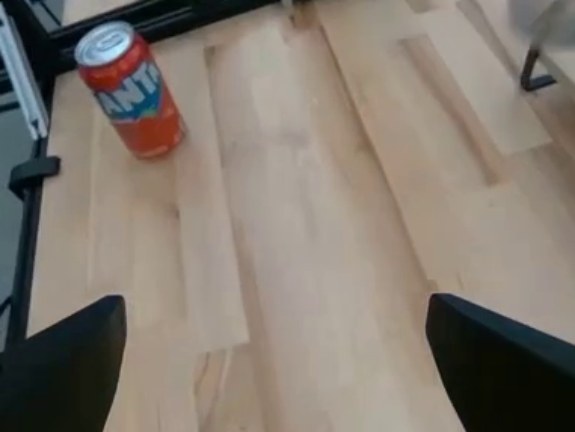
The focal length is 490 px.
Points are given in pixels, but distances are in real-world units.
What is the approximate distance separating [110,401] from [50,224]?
1.416 feet

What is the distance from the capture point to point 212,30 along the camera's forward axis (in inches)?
23.51

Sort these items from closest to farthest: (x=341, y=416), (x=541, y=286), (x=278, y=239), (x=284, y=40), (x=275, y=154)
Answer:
(x=341, y=416)
(x=541, y=286)
(x=278, y=239)
(x=275, y=154)
(x=284, y=40)

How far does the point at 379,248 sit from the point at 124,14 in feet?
1.519

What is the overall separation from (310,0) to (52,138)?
0.346 metres

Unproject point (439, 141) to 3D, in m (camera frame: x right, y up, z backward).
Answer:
(0.131, 0.065, -0.442)

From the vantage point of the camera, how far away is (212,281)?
0.403 m

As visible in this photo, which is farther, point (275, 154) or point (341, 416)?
point (275, 154)

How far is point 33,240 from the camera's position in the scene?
1.520 feet

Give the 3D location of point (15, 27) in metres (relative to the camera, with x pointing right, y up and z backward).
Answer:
(-0.317, 0.220, -0.542)

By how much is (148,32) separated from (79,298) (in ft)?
1.161

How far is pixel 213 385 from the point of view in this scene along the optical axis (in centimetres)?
35.3

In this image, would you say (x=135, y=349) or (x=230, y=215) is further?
(x=230, y=215)

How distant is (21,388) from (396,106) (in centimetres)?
45.1

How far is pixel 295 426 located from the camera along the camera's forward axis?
32.9cm

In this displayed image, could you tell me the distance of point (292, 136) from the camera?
0.476 m

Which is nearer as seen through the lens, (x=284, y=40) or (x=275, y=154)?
(x=275, y=154)

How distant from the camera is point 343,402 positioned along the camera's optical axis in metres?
0.333

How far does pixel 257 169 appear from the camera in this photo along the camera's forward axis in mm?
461

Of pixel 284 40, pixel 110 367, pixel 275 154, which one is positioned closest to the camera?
pixel 110 367

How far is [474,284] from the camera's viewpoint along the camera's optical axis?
1.196 ft

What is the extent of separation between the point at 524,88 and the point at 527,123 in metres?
0.040

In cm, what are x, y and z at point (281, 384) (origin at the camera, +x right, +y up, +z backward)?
(-0.5, -12.0, -34.6)
